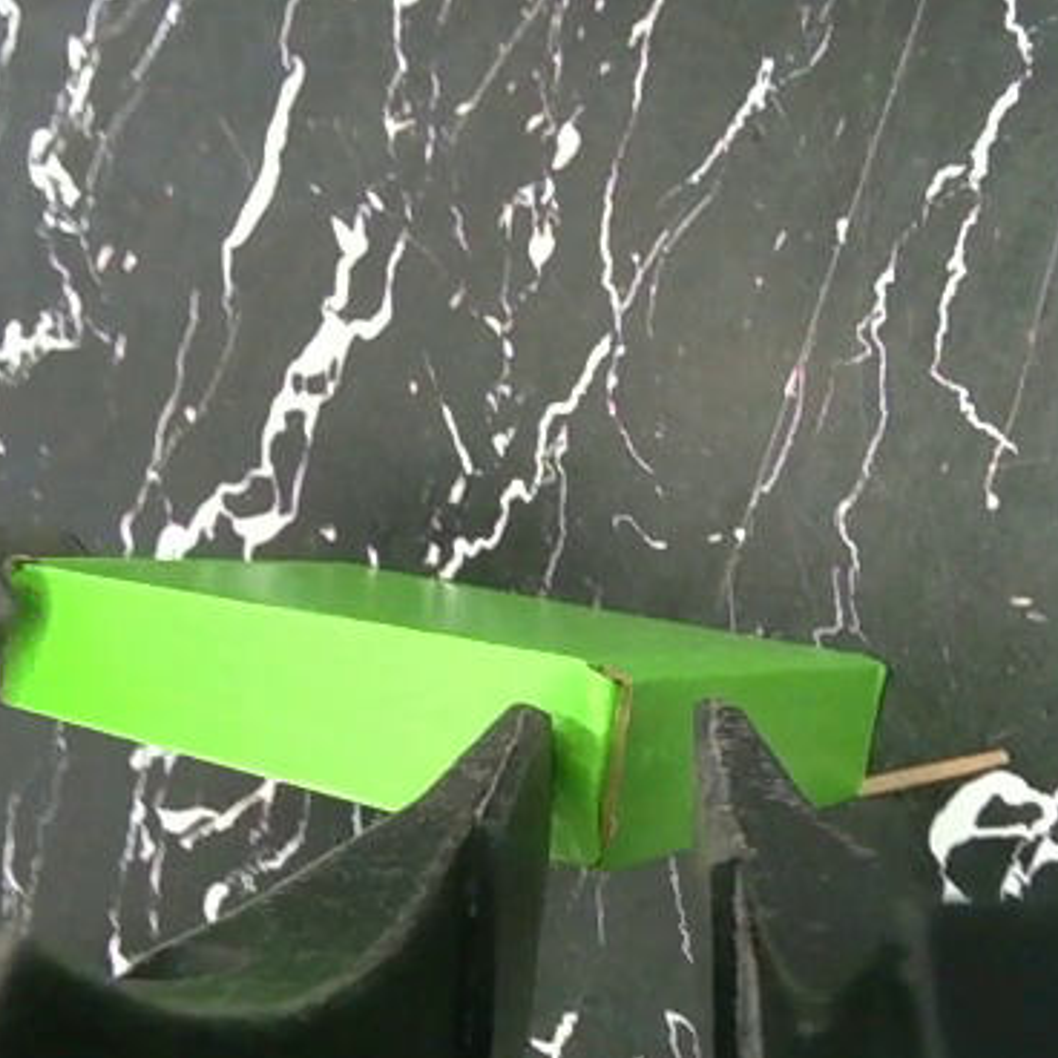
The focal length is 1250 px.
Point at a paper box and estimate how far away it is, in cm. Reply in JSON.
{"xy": [317, 674], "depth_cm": 16.9}
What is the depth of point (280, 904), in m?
0.086
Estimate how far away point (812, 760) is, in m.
0.197
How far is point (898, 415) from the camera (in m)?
0.221
